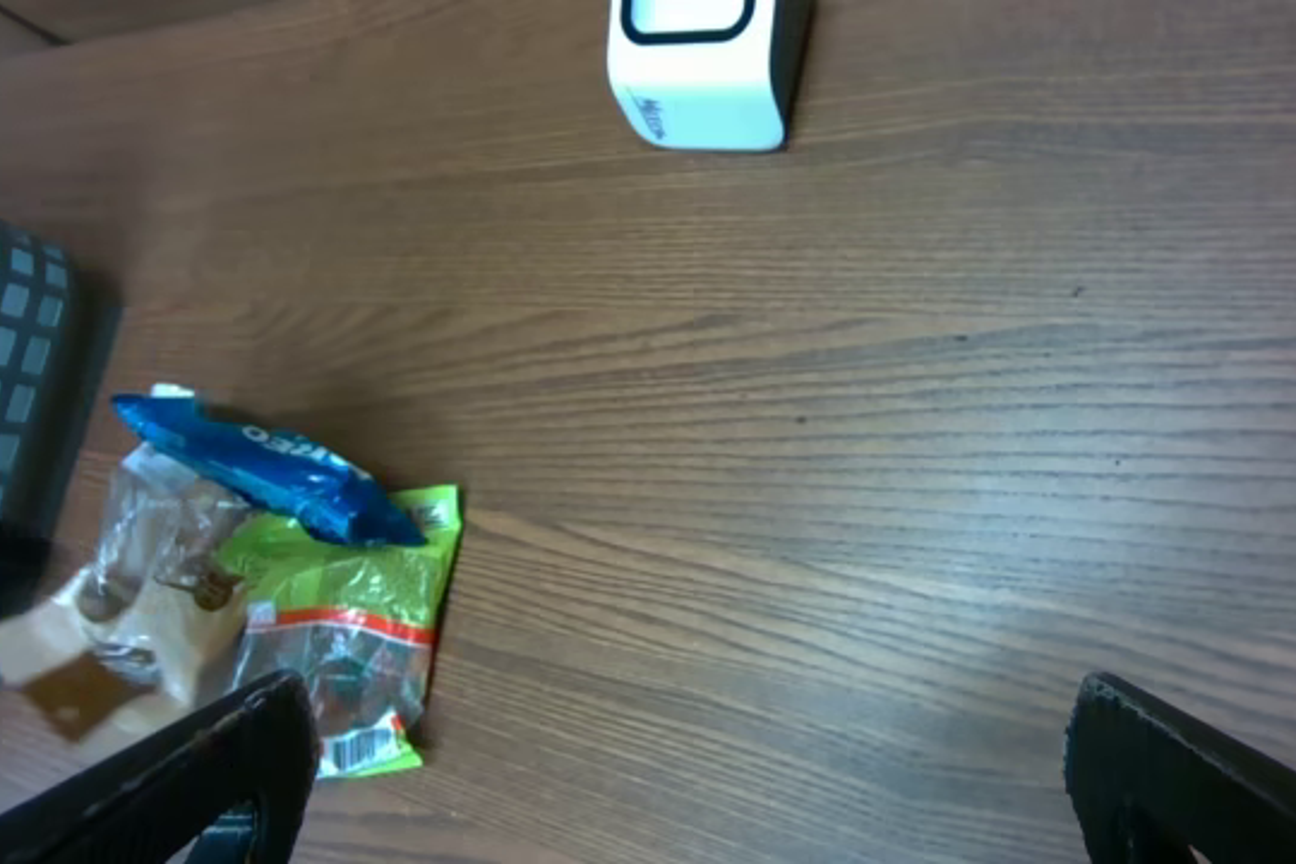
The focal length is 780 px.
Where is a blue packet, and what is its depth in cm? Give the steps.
Pixel: (296, 481)
Opposite edges: (251, 503), (289, 433)
Span in pixels = sqrt((289 - 251)^2 + (503 - 433)^2) = 80 px
True span ≈ 4.4 cm
Depth = focal length * true span / span in pixels = 780 * 4.4 / 80 = 42.9 cm
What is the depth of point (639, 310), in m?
0.43
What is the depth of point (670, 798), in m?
0.37
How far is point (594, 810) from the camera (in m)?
0.39
